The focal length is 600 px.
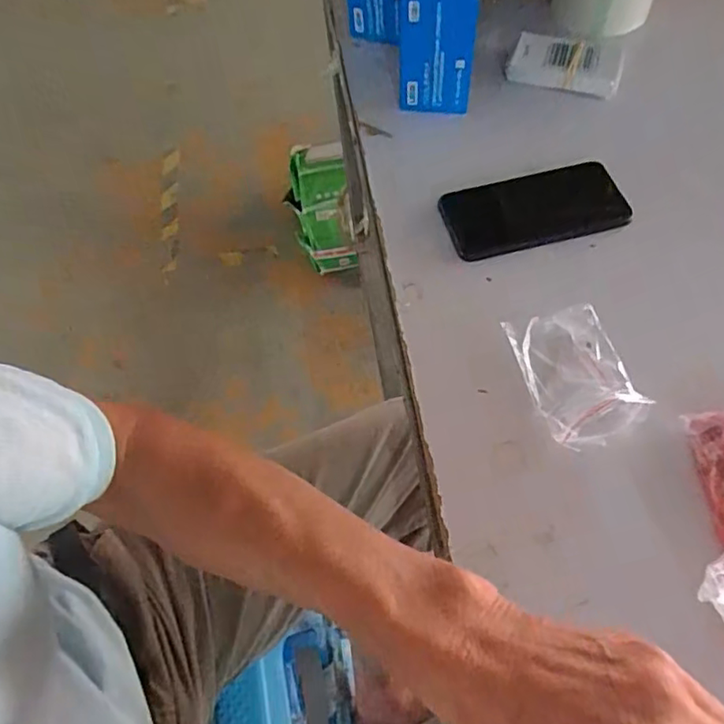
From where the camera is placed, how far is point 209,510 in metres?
0.324

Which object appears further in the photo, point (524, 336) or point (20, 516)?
point (524, 336)

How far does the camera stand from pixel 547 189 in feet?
1.775

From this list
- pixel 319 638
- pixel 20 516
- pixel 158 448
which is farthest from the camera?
pixel 319 638

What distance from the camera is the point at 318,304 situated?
5.264ft

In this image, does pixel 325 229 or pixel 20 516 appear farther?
pixel 325 229

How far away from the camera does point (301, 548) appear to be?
300 mm

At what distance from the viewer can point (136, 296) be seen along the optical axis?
187.9 centimetres

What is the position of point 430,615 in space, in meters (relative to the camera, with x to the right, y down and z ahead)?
(0.031, 0.114, 0.270)

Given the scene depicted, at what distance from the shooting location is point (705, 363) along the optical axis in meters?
0.692

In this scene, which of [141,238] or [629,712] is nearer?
[629,712]

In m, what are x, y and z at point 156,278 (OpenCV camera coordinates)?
(-0.634, -0.257, 1.848)

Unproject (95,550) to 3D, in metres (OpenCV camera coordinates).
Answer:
(-0.217, 0.153, 0.487)

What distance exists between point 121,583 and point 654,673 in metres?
0.401

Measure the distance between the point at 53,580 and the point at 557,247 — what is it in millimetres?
474

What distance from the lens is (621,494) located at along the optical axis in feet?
1.395

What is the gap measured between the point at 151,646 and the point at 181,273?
1.414 m

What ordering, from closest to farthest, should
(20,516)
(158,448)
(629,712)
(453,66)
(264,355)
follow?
(629,712)
(20,516)
(158,448)
(453,66)
(264,355)

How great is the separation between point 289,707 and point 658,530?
0.433 m

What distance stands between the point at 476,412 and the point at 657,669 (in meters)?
0.231

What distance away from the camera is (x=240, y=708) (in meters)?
0.563

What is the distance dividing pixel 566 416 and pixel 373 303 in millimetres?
1119

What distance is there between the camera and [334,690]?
0.841m
